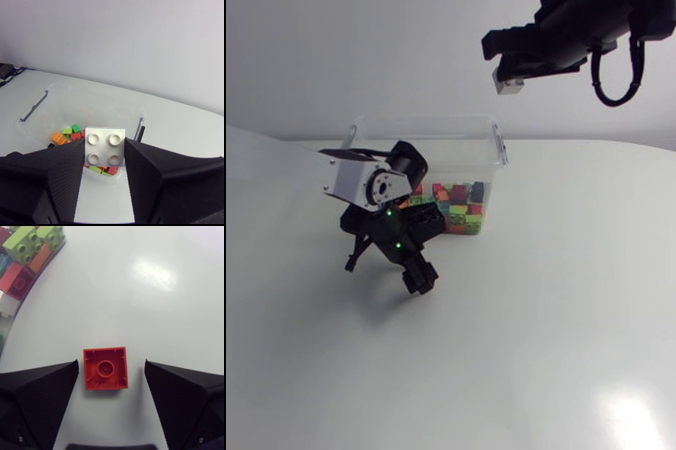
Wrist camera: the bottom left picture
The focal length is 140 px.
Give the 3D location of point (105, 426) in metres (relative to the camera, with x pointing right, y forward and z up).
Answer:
(-0.006, 0.119, -0.087)

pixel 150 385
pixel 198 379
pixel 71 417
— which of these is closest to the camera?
pixel 198 379

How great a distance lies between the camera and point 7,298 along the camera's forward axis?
108 mm

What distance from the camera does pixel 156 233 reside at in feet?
0.45

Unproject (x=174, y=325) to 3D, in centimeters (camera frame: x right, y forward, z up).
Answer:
(6.0, 12.5, 1.1)

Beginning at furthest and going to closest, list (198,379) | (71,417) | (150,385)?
(71,417) → (150,385) → (198,379)

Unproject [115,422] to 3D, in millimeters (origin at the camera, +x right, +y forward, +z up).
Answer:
(4, 119, -83)

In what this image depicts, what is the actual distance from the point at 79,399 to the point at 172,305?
126 mm

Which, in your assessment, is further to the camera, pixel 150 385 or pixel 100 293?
pixel 100 293

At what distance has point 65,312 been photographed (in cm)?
13.1

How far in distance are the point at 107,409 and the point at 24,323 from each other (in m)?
0.12

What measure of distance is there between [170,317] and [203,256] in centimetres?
10.3

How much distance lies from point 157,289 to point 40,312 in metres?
0.12

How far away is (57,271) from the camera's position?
13.6cm

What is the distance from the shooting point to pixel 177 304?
0.416 ft

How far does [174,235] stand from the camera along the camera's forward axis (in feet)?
0.44

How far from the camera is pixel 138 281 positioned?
131 millimetres

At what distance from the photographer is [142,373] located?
123mm

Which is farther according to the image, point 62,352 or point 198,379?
point 62,352

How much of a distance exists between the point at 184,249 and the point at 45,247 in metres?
0.16

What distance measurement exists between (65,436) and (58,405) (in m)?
0.08

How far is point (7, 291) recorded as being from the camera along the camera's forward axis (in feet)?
0.33

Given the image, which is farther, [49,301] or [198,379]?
[49,301]
